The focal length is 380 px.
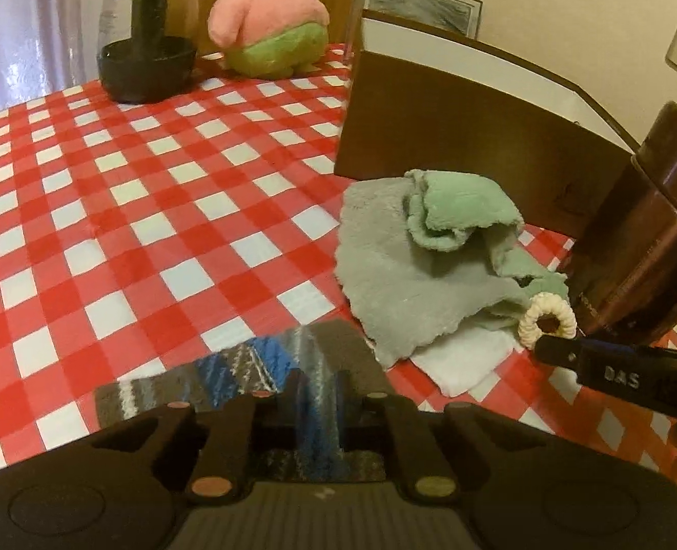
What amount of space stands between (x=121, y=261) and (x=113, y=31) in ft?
0.992

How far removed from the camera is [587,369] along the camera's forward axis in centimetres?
17.3

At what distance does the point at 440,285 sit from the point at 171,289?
16.8 centimetres

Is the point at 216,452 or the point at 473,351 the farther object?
the point at 473,351

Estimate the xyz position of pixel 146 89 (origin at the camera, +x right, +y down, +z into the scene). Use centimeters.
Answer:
(-21.7, -21.4, 36.2)

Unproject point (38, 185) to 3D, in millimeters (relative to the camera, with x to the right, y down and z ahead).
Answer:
(-263, -81, 255)

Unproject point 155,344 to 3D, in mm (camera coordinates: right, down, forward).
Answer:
(-103, 39, 197)

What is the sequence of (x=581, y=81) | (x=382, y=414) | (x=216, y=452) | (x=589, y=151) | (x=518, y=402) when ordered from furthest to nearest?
(x=581, y=81)
(x=589, y=151)
(x=518, y=402)
(x=382, y=414)
(x=216, y=452)

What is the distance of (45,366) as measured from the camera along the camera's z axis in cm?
16.6

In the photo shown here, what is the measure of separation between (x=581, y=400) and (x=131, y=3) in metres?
0.560

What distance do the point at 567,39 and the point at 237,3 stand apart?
1.635 ft

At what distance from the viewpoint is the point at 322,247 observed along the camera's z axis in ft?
0.910

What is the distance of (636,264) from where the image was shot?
0.649 feet

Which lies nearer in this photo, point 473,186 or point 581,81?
point 473,186

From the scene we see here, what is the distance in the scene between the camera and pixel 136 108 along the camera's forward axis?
36.5 centimetres

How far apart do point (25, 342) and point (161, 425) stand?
0.173 meters

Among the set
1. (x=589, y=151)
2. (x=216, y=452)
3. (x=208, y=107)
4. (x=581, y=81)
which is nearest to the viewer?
(x=216, y=452)

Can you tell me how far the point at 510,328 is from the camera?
0.806ft

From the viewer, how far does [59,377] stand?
16.5cm

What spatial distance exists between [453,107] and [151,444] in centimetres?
29.7

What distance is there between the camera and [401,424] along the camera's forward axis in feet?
0.279

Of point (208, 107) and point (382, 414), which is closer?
point (382, 414)

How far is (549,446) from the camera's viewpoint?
66 mm
